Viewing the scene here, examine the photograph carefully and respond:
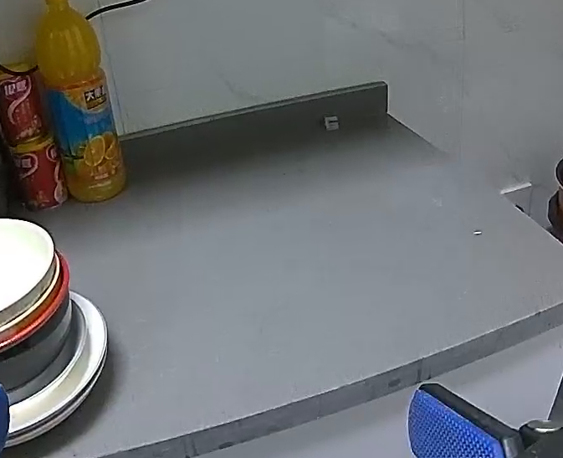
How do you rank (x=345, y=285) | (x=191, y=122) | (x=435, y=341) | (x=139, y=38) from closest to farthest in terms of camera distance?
(x=435, y=341) → (x=345, y=285) → (x=139, y=38) → (x=191, y=122)

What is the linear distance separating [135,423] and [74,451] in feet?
0.181

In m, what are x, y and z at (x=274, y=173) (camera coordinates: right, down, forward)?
(-0.008, -0.073, 0.822)

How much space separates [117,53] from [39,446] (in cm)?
53.3

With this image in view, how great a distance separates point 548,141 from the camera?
1.157 metres

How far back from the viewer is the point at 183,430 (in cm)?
47.1

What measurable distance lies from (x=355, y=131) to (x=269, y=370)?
0.490 m

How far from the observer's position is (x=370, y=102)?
947 millimetres

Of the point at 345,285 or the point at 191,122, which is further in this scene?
the point at 191,122

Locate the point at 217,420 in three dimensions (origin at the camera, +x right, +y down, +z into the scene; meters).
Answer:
(-0.048, 0.152, 0.478)

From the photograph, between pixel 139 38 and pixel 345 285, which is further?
pixel 139 38

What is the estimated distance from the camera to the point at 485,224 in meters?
0.687

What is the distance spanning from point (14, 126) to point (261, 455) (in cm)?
50.0

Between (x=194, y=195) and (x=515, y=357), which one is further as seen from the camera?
(x=194, y=195)

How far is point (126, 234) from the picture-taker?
2.365 ft

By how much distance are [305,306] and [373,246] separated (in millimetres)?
118

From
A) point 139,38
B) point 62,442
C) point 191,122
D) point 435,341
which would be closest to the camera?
point 62,442

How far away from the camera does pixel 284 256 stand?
0.663m

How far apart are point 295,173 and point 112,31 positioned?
30.7cm

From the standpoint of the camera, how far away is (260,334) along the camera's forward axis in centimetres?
56.1

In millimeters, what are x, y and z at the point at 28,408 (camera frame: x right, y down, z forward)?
(-192, 138, 438)

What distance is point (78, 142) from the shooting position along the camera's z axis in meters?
0.742

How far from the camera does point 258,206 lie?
756 mm
